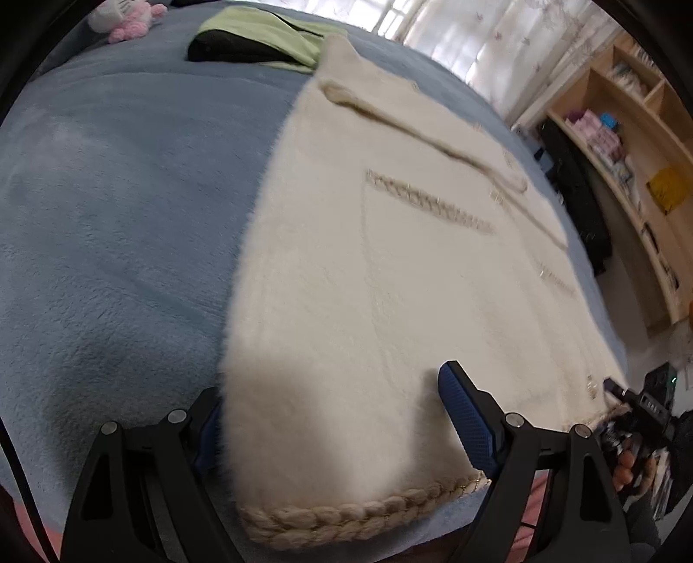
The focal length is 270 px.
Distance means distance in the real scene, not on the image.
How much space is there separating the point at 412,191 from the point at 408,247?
0.070 metres

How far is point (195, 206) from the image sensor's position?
127mm

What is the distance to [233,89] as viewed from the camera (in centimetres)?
20.4

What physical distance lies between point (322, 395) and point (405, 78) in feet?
2.258

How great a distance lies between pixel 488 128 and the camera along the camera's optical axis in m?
0.584

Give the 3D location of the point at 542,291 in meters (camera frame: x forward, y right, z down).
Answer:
(0.222, 0.206, -0.003)

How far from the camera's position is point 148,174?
122mm

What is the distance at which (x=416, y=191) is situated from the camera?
0.692ft

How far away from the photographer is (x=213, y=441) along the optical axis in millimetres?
68

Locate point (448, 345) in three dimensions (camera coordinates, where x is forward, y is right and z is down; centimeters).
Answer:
(13.9, 5.8, 2.9)

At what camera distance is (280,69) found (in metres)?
0.275

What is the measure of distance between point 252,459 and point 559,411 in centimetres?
22.2

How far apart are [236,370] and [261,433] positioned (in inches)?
0.97

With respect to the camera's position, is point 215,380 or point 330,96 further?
point 330,96

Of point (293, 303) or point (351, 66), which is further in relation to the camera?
point (351, 66)

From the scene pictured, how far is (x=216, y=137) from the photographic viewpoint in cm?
16.0

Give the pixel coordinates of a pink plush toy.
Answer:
(126, 17)

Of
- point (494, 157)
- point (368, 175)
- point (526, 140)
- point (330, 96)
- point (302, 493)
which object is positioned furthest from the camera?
point (526, 140)

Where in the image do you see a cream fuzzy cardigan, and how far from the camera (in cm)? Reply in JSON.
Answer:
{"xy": [390, 282], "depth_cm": 14.6}
